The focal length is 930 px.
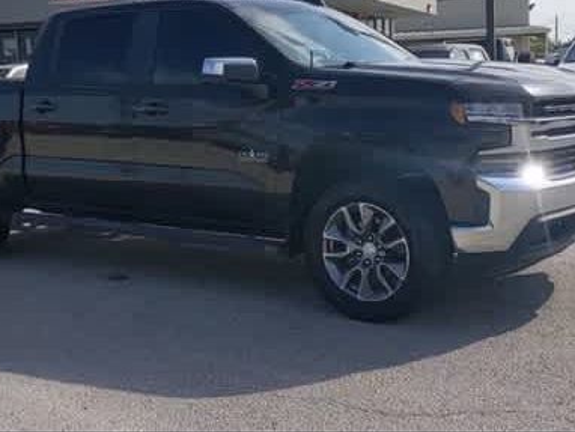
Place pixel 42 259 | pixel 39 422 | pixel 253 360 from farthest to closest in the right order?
pixel 42 259
pixel 253 360
pixel 39 422

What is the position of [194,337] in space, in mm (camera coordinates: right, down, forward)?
(-544, 714, 5459)

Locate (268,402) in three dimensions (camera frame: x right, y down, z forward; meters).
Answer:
(-0.09, 0.88, 4.45)

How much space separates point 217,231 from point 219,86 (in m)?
0.97

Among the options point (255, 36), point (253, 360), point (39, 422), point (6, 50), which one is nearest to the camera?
point (39, 422)

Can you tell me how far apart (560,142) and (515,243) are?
0.76m

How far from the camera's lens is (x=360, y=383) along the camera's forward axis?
4677 mm

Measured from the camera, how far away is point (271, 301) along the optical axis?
6198 mm

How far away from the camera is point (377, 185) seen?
5501mm

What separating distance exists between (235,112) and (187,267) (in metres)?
1.66

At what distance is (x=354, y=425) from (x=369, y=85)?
221 centimetres

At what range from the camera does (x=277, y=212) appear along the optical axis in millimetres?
5958

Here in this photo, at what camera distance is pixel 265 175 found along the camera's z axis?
5937 mm

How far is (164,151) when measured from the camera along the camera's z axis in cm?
635

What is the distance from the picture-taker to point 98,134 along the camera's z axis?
667cm

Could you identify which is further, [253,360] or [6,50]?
[6,50]

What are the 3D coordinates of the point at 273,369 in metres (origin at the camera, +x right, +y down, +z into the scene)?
(-0.08, 0.80, 4.90)

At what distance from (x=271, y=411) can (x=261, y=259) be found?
10.4 feet

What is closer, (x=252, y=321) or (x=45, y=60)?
(x=252, y=321)

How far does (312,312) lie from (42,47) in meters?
3.05

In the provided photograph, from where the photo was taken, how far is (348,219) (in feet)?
18.4

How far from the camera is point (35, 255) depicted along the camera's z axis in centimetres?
784

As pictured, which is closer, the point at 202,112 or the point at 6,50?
the point at 202,112
